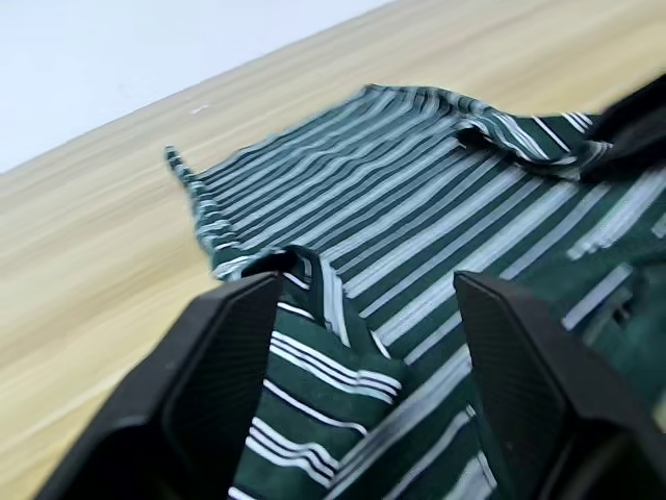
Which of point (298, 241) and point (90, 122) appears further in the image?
point (90, 122)

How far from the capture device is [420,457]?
126mm

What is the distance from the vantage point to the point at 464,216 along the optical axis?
20.8 cm

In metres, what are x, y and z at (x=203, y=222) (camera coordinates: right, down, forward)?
(-0.122, -0.040, 0.278)

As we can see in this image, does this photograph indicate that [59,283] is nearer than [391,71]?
Yes

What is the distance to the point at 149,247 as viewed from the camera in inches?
10.73

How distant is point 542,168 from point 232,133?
0.350 m

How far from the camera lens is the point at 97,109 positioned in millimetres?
566

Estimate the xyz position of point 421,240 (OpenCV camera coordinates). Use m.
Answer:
(0.052, -0.018, 0.204)

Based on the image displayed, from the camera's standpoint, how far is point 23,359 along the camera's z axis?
0.212 metres

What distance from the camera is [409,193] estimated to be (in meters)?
0.238

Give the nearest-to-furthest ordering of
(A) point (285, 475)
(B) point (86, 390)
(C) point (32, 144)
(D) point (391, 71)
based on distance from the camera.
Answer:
(A) point (285, 475), (B) point (86, 390), (D) point (391, 71), (C) point (32, 144)

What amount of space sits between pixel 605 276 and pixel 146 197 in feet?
1.295

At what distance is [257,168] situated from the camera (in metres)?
0.326

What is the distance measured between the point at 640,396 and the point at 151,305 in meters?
0.271

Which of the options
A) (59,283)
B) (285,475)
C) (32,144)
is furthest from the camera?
(32,144)

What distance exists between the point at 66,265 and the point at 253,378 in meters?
0.305

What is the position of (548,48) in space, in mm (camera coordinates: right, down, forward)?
(220, -233, 333)

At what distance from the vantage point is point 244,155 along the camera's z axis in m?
0.351

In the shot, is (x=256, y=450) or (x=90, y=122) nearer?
(x=256, y=450)

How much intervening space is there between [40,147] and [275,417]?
71.0 cm

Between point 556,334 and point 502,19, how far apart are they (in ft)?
1.708

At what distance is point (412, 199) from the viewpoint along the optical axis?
23.2 centimetres
